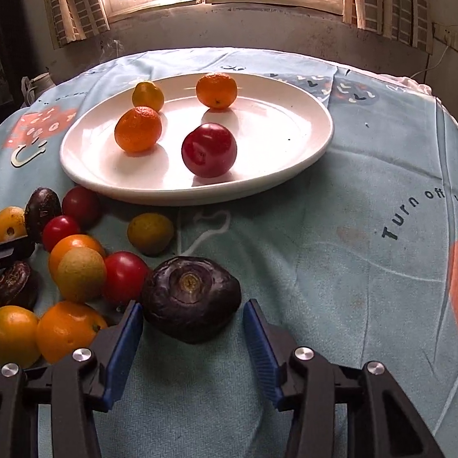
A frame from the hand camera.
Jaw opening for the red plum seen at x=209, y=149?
3.9 centimeters
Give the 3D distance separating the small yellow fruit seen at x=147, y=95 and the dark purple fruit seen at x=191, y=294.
23.6 centimeters
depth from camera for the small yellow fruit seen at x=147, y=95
24.7 centimeters
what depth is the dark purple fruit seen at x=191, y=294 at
11.3 centimeters
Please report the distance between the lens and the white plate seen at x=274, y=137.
21.0 centimeters
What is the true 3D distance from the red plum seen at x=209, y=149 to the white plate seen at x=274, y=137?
9.0 centimeters
